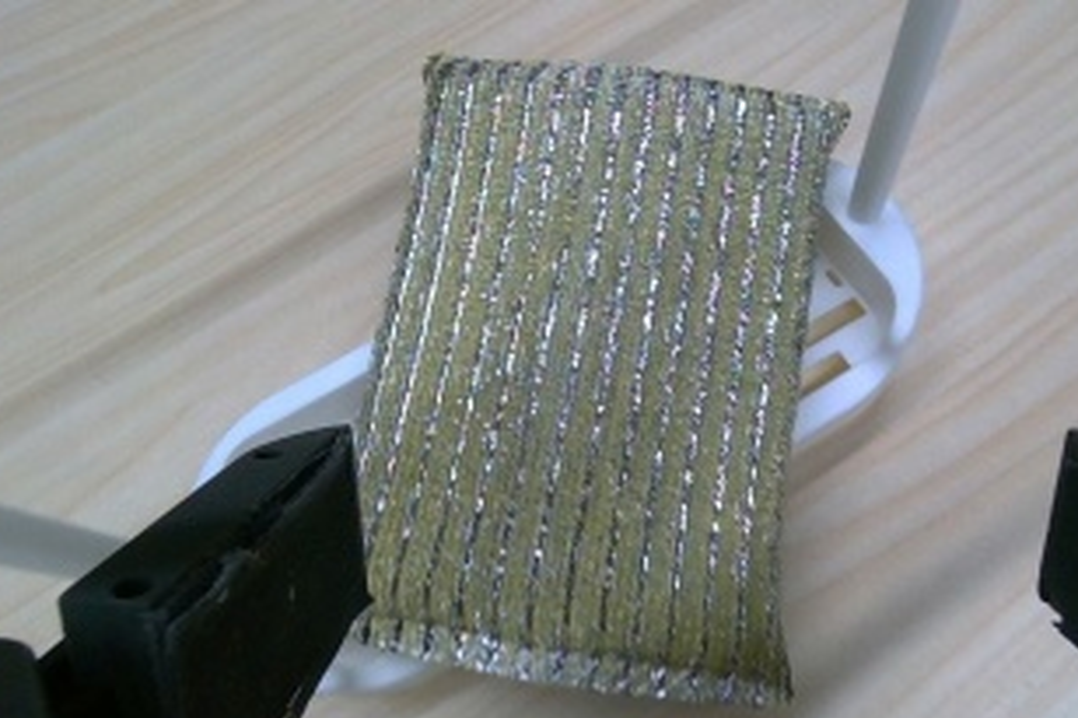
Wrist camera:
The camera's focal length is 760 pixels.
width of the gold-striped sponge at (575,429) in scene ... 3.4 inches.
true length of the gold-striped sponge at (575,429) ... 5.0 inches.
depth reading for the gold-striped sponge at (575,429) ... 5.9 inches.
